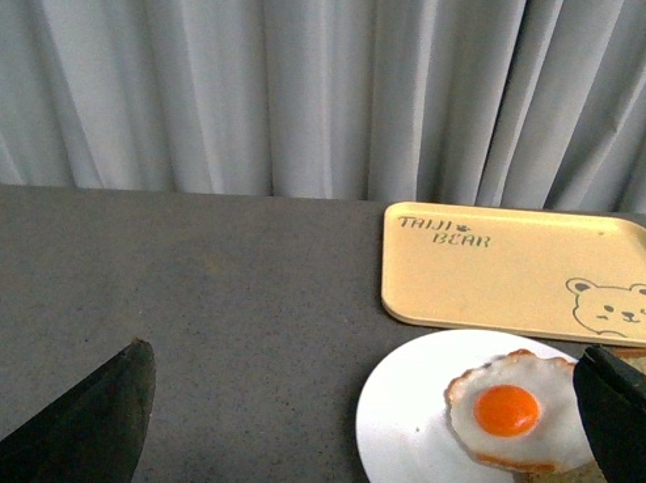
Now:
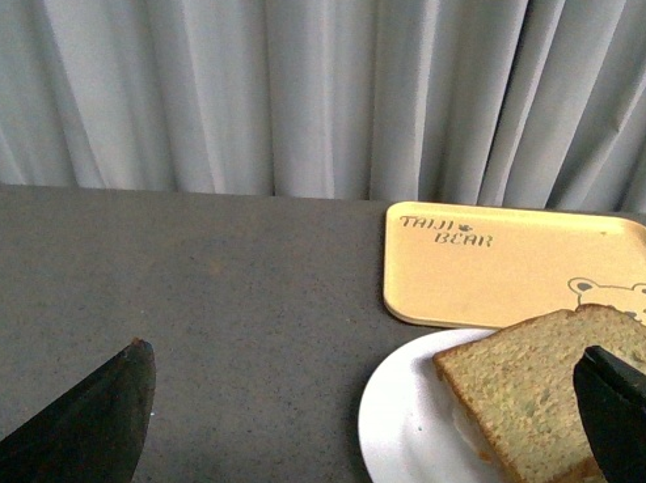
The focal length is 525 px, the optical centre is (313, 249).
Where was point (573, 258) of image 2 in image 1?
[571, 258]
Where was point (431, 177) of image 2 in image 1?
[429, 177]
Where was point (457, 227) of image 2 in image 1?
[455, 227]
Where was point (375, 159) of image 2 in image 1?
[373, 159]
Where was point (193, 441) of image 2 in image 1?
[190, 442]
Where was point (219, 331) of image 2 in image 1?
[217, 332]
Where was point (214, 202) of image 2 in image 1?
[212, 202]
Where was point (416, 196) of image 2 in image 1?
[414, 197]
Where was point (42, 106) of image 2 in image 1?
[40, 107]
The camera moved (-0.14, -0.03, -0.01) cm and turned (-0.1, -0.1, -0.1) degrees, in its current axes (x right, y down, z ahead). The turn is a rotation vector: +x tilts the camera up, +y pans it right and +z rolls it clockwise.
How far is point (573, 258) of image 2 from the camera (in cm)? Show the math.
In image 1: (571, 258)
Lens distortion: small
Corrected for the turn = (571, 258) rotated by (0.1, 0.1, 0.1) degrees = (572, 258)
Disparity in x = 572 - 573 = -1 px, too small to triangulate
Estimated depth ≈ 57.9 cm
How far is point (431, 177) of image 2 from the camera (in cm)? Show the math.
In image 1: (429, 177)
Lens distortion: small
Corrected for the turn = (429, 177) rotated by (0.1, 0.1, 0.1) degrees = (430, 176)
Disparity in x = 430 - 431 = -1 px, too small to triangulate
Estimated depth ≈ 70.8 cm
